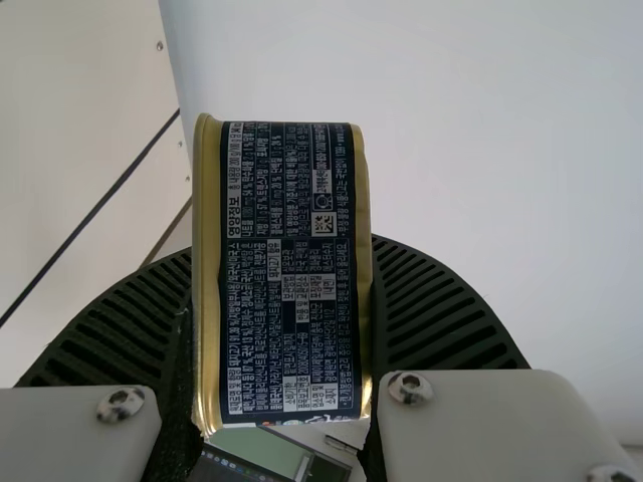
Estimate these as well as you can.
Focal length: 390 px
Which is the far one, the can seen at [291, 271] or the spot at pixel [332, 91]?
The spot at pixel [332, 91].
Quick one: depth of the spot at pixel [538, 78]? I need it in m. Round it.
0.54 m.
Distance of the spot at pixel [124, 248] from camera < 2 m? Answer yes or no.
Yes.
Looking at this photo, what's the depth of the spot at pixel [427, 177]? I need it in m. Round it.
0.71 m.
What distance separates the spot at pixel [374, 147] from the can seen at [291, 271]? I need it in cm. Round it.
62 cm.
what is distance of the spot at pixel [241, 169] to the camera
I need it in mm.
103 mm.
